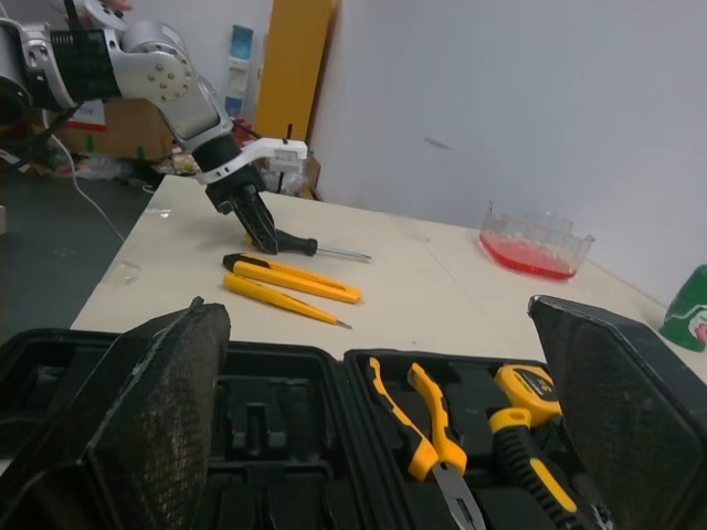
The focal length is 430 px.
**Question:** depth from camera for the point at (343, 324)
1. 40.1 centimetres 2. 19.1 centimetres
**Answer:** 1.

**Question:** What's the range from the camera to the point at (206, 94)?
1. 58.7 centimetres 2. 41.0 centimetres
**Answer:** 2.

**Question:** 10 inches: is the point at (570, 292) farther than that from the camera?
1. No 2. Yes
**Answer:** 2.

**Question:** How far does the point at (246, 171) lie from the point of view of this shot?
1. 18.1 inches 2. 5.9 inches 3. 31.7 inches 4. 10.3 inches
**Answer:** 1.

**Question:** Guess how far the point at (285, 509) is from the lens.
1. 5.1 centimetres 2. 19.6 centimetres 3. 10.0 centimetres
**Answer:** 2.

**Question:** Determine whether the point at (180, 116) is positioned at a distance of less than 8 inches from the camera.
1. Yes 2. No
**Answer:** 2.

